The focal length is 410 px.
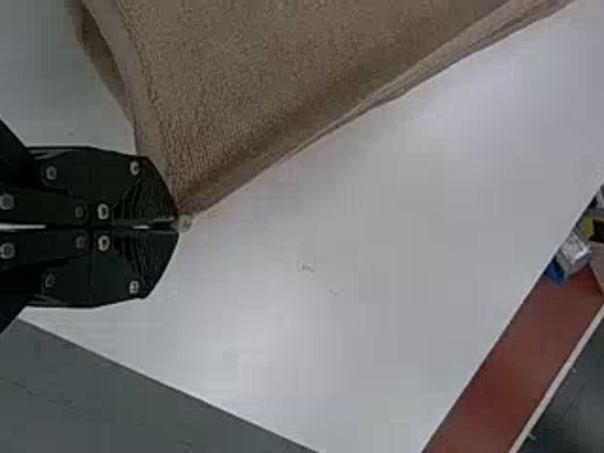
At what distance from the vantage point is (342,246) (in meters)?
0.365

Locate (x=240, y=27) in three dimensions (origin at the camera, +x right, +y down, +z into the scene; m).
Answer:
(-0.038, -0.124, 0.255)

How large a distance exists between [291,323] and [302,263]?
0.056m

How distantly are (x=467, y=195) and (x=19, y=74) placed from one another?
390 mm

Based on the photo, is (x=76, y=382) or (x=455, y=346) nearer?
(x=455, y=346)

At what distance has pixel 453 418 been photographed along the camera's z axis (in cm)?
207.0

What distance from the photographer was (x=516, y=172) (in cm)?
45.9

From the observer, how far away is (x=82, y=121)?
0.805 feet

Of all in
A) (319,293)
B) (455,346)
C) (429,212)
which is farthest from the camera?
(455,346)

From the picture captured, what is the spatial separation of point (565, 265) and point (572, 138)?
179.9 centimetres

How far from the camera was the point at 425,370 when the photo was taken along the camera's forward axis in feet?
1.548

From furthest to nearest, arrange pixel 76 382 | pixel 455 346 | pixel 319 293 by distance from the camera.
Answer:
pixel 76 382 > pixel 455 346 > pixel 319 293

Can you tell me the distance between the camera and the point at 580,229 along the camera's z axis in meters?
2.153

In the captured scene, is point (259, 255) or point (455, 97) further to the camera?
point (455, 97)

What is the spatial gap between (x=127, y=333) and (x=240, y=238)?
10.4 cm

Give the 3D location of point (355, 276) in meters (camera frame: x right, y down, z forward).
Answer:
(0.051, 0.047, 0.383)

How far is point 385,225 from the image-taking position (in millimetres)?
384

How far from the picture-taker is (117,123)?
25.5 centimetres

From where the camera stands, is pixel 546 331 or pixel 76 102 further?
pixel 546 331

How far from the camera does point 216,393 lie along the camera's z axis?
1.119 feet

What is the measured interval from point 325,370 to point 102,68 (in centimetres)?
31.1

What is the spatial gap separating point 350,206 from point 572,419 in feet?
11.386

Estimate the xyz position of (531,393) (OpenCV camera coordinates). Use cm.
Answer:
(139.6, 101.7, 244.3)
